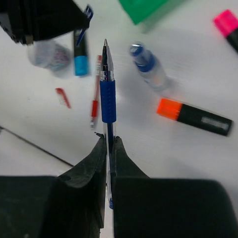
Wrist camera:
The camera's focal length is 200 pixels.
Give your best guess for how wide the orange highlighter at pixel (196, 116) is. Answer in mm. 25 mm.
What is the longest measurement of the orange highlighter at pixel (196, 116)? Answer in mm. 105 mm.
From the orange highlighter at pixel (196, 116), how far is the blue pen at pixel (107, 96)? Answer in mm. 188 mm.
